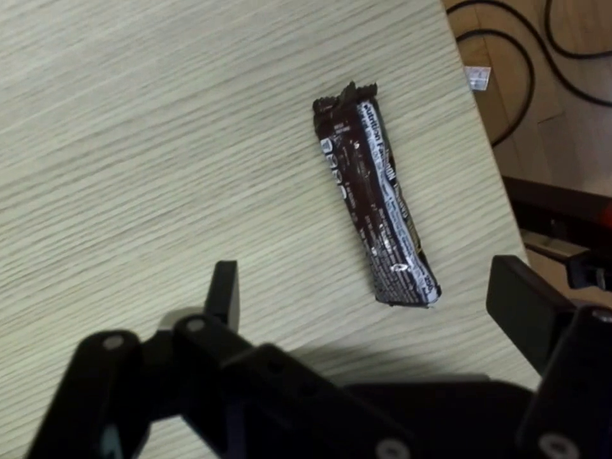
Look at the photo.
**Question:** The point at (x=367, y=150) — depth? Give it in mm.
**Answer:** Roughly 230 millimetres from the viewpoint.

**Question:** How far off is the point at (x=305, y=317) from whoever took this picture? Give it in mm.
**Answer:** The depth is 278 millimetres.

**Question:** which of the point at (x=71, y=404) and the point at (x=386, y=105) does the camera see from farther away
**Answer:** The point at (x=386, y=105) is more distant.

